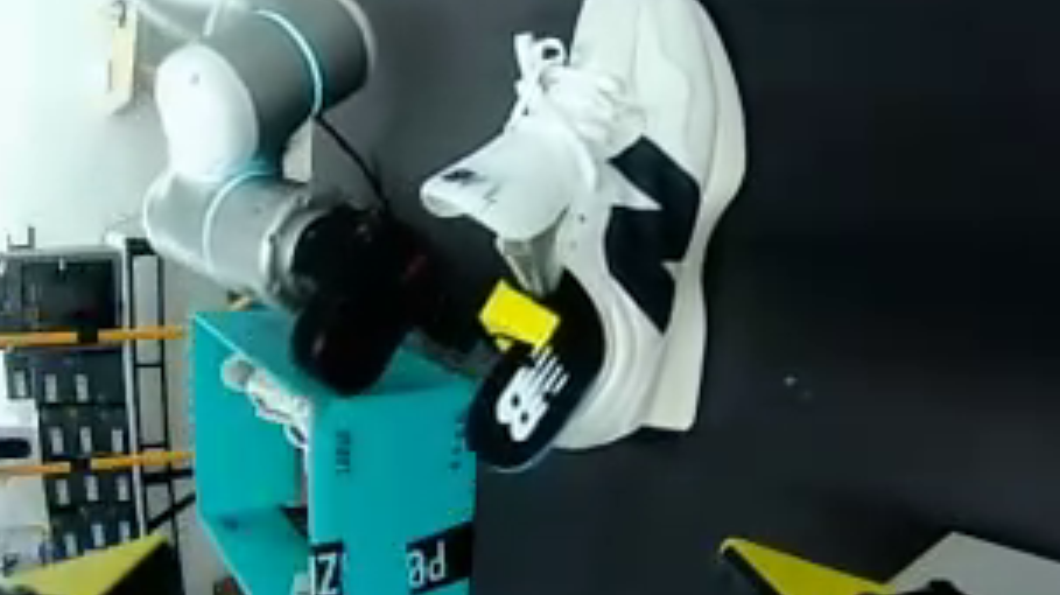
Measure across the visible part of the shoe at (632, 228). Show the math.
Actual size ≈ 21.9 cm
Edge pixels: (524, 35), (702, 353)
Apparent size = √((702 - 524)² + (353 - 35)²) = 364 px
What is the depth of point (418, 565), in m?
0.615
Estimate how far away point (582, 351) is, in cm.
39.8
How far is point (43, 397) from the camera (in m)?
2.662
